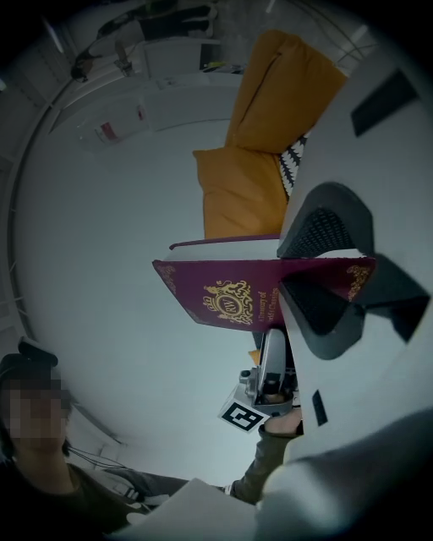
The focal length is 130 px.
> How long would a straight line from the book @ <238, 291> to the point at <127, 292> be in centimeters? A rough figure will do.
73
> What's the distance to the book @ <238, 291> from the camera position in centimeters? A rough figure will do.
13
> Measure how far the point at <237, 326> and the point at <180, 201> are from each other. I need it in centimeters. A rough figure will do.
68
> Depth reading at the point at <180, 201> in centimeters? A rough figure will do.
63
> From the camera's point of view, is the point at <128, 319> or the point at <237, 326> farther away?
point at <128, 319>
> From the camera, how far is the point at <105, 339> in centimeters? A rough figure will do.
62
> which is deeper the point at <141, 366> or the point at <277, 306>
point at <141, 366>
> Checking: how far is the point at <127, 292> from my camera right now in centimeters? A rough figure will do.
63
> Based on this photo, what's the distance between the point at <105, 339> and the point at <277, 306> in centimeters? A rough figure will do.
103
